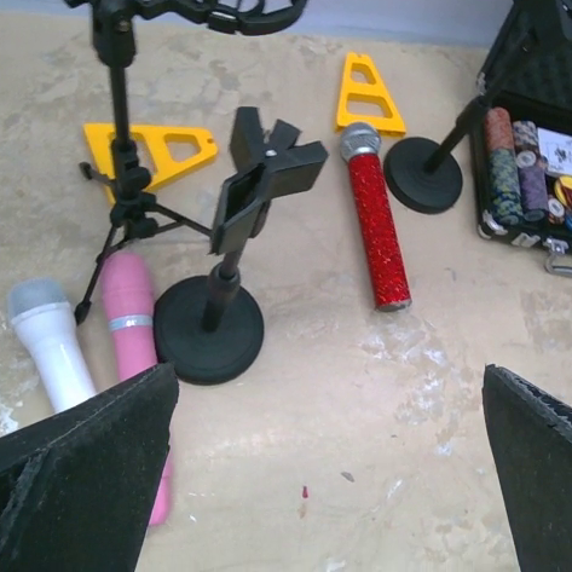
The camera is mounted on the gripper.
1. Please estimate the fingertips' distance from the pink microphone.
367mm
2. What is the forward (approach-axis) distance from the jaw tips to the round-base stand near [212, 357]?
196mm
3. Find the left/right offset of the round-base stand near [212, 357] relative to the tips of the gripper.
left 129mm
